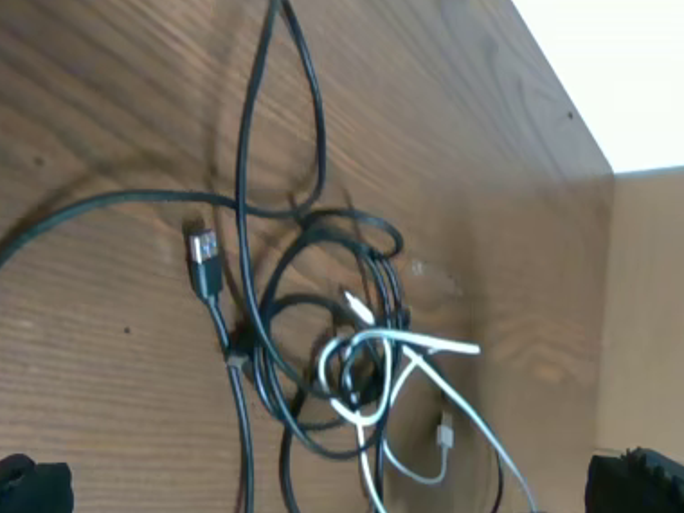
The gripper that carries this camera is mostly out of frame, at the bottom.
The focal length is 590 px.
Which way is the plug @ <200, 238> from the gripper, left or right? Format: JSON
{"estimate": "left"}
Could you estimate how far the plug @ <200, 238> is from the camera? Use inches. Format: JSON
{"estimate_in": 10.6}
